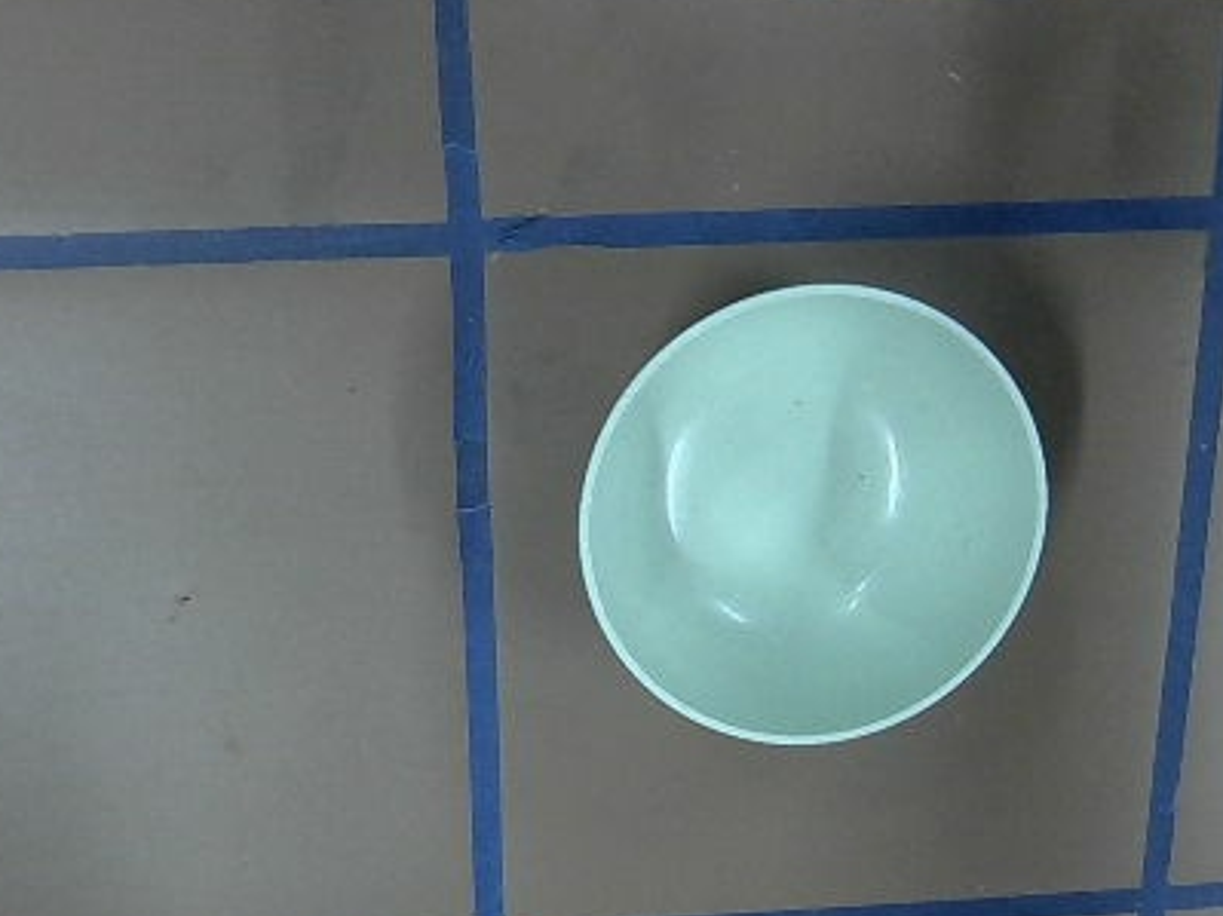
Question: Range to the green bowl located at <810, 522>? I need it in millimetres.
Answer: 458 mm

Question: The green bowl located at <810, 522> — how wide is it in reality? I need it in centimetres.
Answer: 13.4 cm

